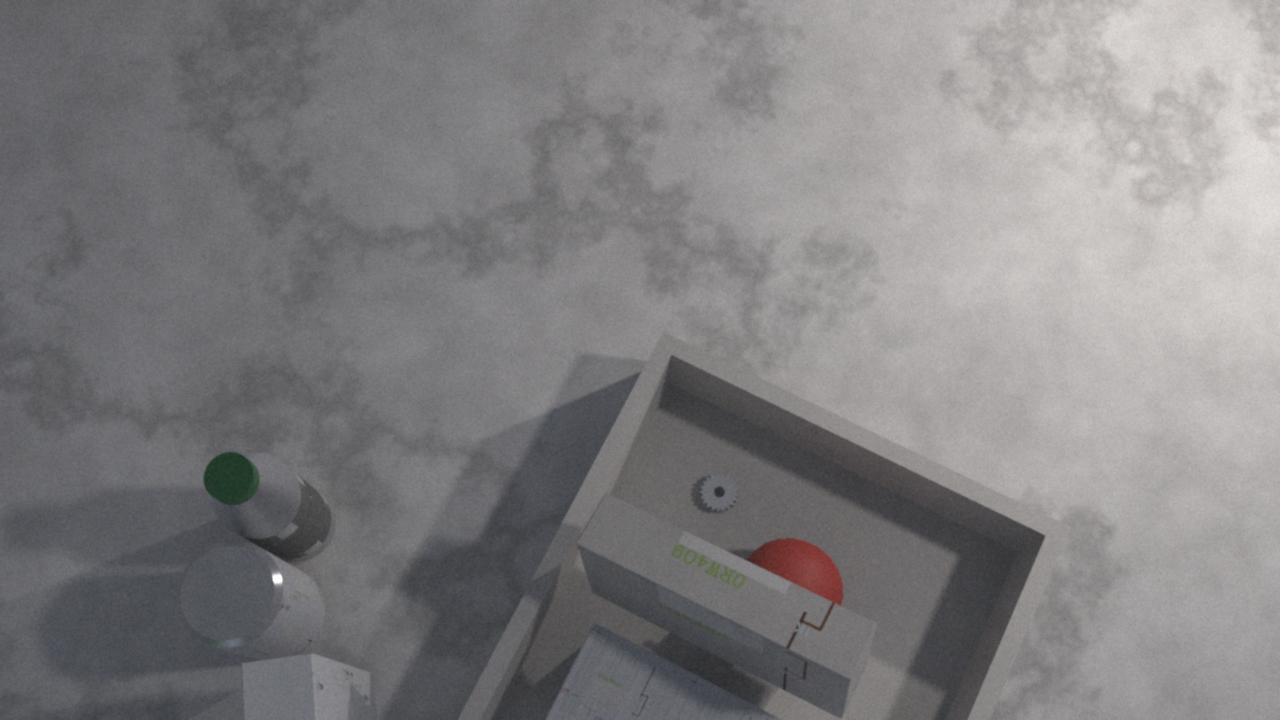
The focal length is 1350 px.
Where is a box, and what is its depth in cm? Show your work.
Position in the image: (726, 605)
Edge pixels: (582, 532), (862, 672)
Span in pixels = sqrt((862 - 582)**2 + (672 - 532)**2) = 313 px
True span ~ 18.4 cm
Distance = focal length * true span / span in pixels = 1350 * 18.4 / 313 = 79.4 cm
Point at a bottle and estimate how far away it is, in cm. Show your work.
Position in the image: (269, 505)
Edge pixels: (247, 539), (289, 468)
Span in pixels = sqrt((289 - 247)**2 + (539 - 468)**2) = 82 px
True span ~ 5.1 cm
Distance = focal length * true span / span in pixels = 1350 * 5.1 / 82 = 84.0 cm
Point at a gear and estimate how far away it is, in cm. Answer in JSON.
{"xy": [714, 500], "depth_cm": 95.9}
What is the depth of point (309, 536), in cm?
91.6
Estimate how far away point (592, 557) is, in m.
0.824
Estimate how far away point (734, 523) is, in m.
0.963
